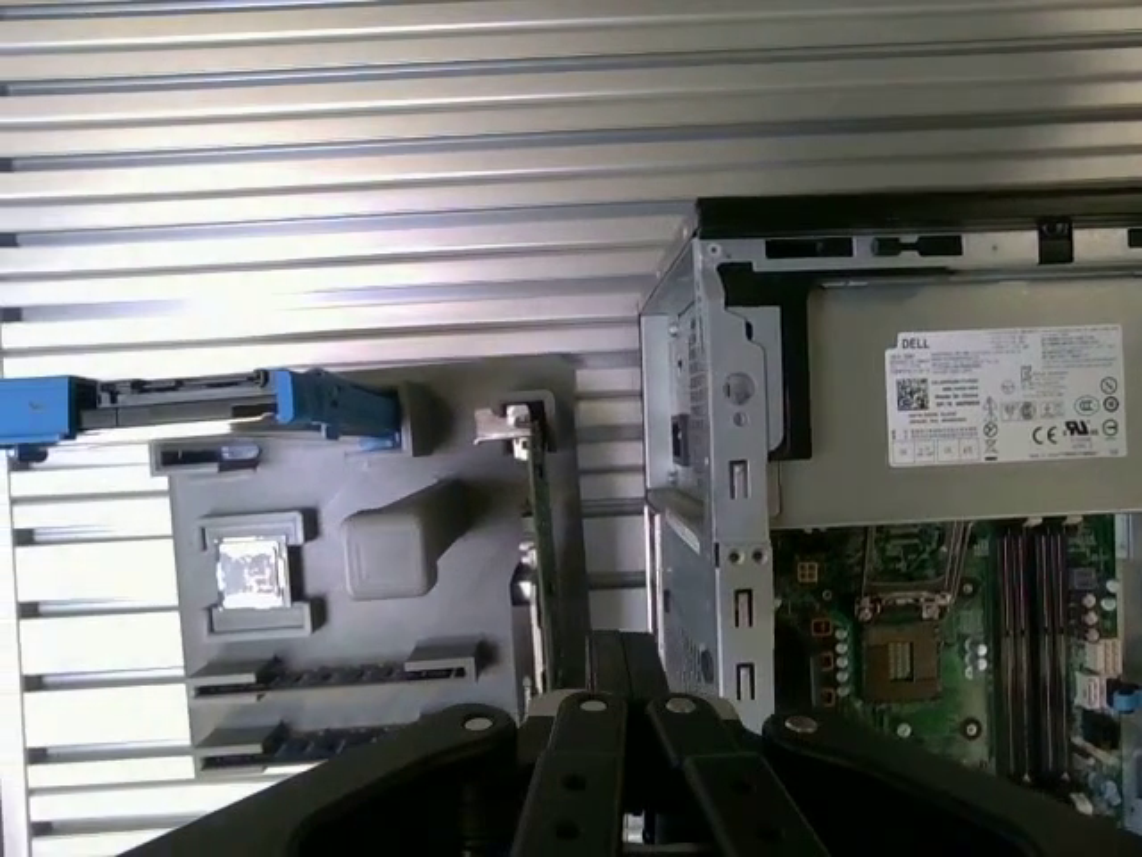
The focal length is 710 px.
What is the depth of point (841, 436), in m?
0.222
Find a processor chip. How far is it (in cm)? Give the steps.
Position in the image: (252, 570)
Endpoints: (216, 573), (288, 573)
Span in pixels = 288 - 216 = 72 px
Actual span: about 3.7 cm
Distance from the camera = focal length * actual span / span in pixels = 710 * 3.7 / 72 = 36.5 cm
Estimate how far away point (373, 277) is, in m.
0.377
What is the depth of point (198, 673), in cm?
35.5
